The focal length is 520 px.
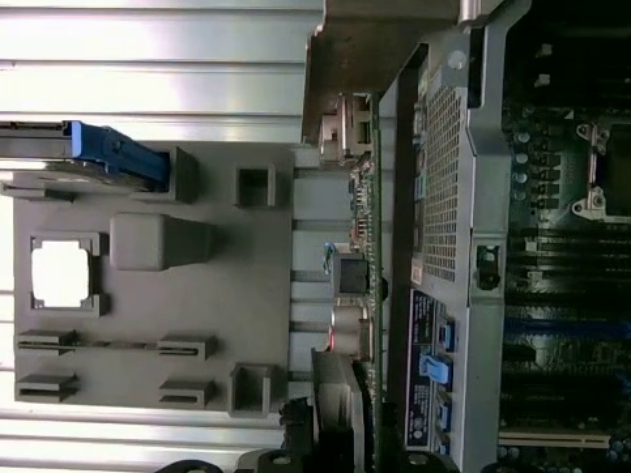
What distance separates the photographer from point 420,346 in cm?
38.2

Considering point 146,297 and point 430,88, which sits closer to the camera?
point 430,88

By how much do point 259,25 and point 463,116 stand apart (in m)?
0.217

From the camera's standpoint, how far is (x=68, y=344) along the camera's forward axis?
0.381m

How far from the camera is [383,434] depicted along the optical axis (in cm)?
12.0

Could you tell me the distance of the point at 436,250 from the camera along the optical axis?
301 millimetres

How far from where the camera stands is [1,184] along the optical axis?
360 mm

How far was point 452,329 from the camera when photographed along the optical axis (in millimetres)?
251

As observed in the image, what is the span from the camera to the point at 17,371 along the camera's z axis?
1.310 feet

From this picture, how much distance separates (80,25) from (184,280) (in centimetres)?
21.5

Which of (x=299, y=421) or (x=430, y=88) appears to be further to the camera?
(x=430, y=88)

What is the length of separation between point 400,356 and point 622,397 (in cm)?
16.8

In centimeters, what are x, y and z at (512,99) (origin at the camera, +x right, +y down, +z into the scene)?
(14.2, -9.8, 37.7)

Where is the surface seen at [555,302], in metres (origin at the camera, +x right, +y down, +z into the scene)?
(0.176, 0.049, 0.375)

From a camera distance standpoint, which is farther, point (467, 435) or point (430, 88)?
point (430, 88)

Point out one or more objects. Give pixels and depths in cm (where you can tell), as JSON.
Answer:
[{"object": "case wall", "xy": [456, 216], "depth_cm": 25.6}, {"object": "gpu", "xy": [362, 259]}]

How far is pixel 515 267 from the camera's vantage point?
0.375 m

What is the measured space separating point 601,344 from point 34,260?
0.429 metres
